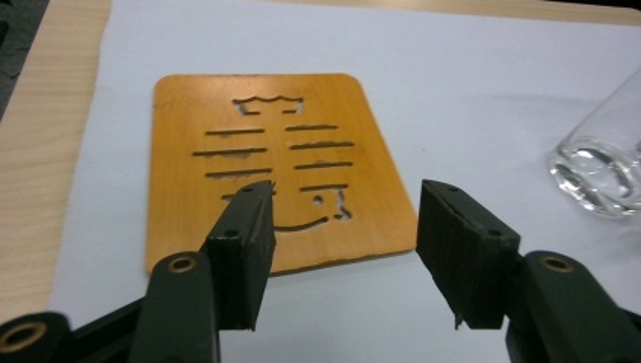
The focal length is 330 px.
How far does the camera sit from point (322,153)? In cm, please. It's about 20 cm away.
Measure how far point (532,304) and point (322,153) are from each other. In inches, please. 6 in or so.
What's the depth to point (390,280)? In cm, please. That's 17 cm.
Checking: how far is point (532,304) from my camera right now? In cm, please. 6 cm or so.
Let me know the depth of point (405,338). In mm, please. It's about 152 mm away.
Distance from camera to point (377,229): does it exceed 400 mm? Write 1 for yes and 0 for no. 0
